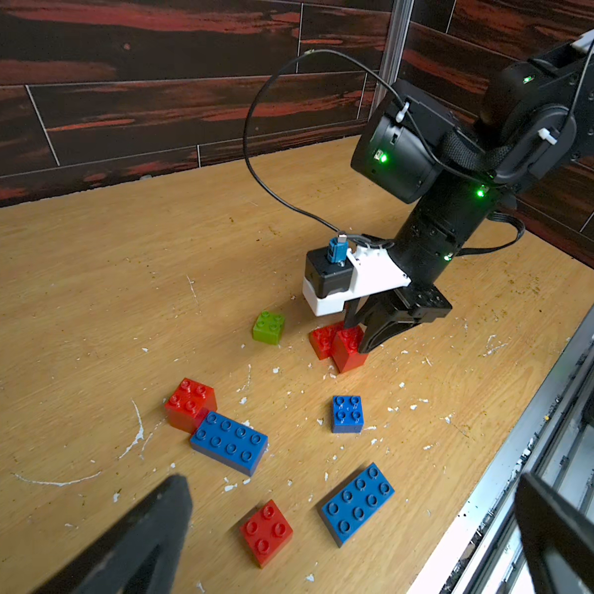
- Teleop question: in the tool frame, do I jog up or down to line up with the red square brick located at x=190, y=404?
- down
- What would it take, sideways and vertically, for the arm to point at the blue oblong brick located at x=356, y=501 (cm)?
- right by 1.1 centimetres, down by 19.6 centimetres
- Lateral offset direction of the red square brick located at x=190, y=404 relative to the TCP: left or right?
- left
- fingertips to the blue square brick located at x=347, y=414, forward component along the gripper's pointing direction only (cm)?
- 19.8 centimetres
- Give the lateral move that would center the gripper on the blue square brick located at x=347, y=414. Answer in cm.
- right by 0.4 centimetres
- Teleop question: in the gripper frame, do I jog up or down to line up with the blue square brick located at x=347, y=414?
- down
